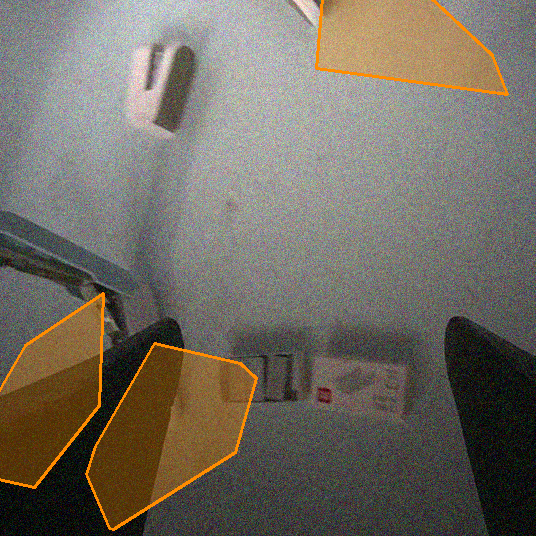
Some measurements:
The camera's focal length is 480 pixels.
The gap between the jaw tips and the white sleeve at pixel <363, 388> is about 129 millimetres.
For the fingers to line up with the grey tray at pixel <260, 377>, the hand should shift 31 millimetres to the left.
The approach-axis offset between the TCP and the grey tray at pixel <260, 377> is 54 millimetres.
